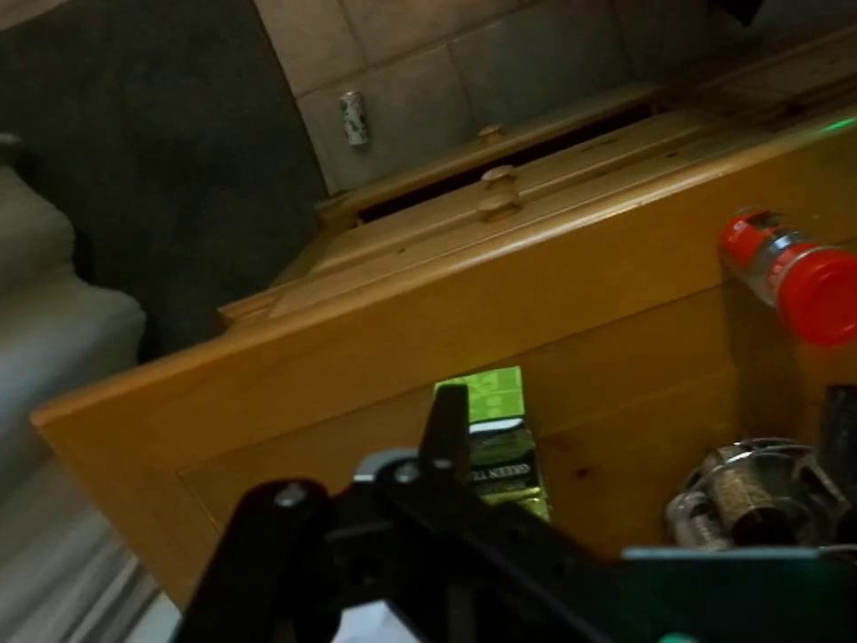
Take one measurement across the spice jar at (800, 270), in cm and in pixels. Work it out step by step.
Physical span ≈ 4.7 cm
Endpoints: (778, 312), (816, 242)
Span in pixels = sqrt((816 - 778)^2 + (312 - 242)^2) = 80 px
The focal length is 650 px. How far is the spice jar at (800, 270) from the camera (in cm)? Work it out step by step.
Depth = focal length * physical span / span in pixels = 650 * 4.7 / 80 = 38.2 cm
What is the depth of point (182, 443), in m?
0.536
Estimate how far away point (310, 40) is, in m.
1.236
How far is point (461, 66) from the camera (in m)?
1.268
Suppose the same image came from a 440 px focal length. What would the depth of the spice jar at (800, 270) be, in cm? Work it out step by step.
Depth = focal length * physical span / span in pixels = 440 * 4.7 / 80 = 25.9 cm
